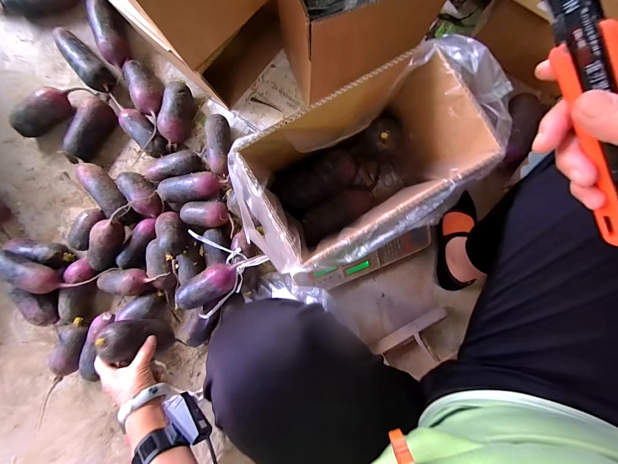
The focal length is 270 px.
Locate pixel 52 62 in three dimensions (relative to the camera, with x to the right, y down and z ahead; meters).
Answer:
(-0.598, -0.397, 0.619)

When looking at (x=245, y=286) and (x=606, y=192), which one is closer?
(x=606, y=192)

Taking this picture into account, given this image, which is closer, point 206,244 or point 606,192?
point 606,192

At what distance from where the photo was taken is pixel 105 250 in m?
0.562

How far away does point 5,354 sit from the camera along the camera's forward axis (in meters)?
0.637

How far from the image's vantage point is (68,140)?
0.561m

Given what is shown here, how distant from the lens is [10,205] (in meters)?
0.619

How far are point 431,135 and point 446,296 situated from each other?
0.408m

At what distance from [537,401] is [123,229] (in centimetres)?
73.6

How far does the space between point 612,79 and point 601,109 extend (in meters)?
0.022

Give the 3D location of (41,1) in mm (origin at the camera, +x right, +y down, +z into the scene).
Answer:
(-593, -511, 588)

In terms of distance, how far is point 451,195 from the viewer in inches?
10.86

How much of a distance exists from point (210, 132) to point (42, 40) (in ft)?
1.530

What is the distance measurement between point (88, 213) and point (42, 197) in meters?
0.154

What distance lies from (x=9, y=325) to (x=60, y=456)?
332 mm

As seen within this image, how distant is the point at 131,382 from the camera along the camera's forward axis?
0.412 metres

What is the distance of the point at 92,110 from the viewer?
57.6 centimetres

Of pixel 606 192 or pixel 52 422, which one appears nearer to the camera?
pixel 606 192

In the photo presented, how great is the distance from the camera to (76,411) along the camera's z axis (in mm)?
630

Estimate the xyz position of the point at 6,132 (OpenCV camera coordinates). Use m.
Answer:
(-0.678, -0.224, 0.595)

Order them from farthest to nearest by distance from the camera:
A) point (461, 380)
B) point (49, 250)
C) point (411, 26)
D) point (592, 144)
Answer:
point (49, 250) → point (411, 26) → point (461, 380) → point (592, 144)

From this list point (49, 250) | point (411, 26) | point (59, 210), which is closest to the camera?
point (411, 26)

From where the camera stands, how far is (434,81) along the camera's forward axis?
0.312 meters
